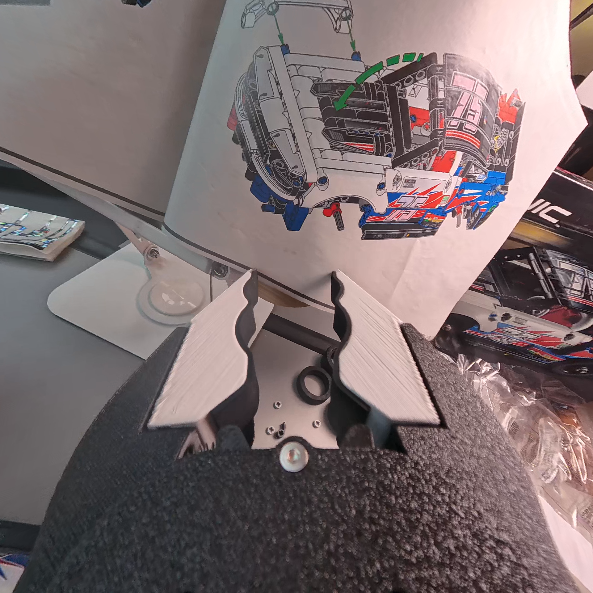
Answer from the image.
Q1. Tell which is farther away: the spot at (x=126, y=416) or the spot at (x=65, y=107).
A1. the spot at (x=65, y=107)

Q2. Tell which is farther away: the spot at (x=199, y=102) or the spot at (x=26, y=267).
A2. the spot at (x=26, y=267)

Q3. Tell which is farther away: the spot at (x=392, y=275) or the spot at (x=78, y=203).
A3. the spot at (x=78, y=203)

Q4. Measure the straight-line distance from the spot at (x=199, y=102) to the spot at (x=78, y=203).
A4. 38.9 centimetres

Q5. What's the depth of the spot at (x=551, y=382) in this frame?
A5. 31.2 centimetres

